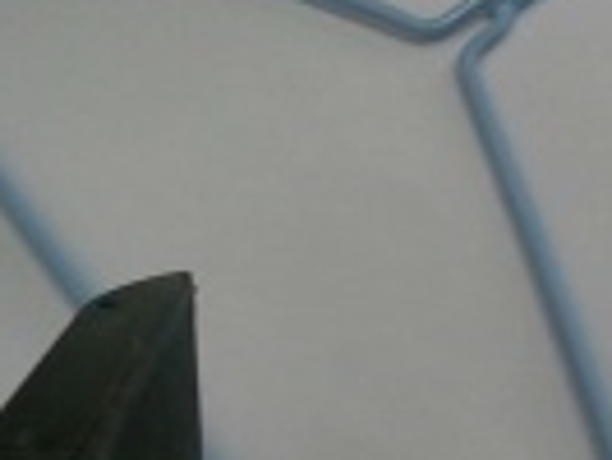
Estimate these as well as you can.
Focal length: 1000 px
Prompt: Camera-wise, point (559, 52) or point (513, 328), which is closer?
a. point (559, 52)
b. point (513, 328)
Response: b.

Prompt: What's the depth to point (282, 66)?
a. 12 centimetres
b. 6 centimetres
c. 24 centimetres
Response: c.

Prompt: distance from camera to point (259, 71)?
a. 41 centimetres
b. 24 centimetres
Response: b.

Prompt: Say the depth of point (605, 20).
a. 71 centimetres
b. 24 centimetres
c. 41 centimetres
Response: b.

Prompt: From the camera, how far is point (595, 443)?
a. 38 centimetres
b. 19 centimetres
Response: b.

